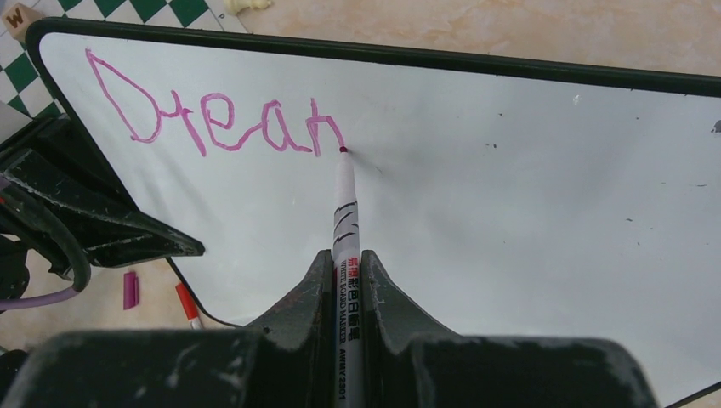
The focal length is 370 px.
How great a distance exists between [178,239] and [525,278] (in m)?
0.234

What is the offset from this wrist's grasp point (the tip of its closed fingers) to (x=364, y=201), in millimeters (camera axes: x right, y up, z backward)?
(6, 23, -48)

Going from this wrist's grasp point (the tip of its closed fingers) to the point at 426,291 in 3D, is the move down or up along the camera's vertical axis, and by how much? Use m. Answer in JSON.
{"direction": "down", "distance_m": 0.038}

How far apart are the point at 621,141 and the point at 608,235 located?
0.194 feet

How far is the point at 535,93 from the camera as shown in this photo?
0.131 meters

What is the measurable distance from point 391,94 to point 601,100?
75 mm

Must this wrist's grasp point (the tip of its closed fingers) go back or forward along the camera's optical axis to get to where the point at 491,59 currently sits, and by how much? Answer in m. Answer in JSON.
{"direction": "back", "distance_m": 0.022}

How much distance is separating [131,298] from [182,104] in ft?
1.101

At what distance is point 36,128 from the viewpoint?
0.769 ft

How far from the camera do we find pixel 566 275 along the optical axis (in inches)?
8.18

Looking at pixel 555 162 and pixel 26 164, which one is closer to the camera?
pixel 555 162

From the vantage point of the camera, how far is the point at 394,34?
14.49 inches

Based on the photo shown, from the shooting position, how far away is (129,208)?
253 millimetres

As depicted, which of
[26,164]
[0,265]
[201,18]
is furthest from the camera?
[201,18]

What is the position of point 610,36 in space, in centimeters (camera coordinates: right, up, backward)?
(23.0, 15.7, -33.4)

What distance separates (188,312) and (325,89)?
34.6 cm

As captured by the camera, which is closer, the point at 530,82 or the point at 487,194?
the point at 530,82

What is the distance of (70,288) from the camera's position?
23.1 centimetres

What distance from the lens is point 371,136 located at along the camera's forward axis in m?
0.162

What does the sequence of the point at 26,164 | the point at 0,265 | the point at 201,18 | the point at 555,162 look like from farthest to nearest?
the point at 201,18, the point at 0,265, the point at 26,164, the point at 555,162

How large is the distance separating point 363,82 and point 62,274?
0.264 meters

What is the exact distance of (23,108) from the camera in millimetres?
440

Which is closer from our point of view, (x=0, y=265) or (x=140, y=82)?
(x=140, y=82)

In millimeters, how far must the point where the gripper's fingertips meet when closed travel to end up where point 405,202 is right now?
55

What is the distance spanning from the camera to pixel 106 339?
34 millimetres

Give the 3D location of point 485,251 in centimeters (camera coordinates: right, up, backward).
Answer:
(7.0, -2.5, -20.8)

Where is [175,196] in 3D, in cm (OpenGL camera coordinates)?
(-11.8, 0.6, -23.3)
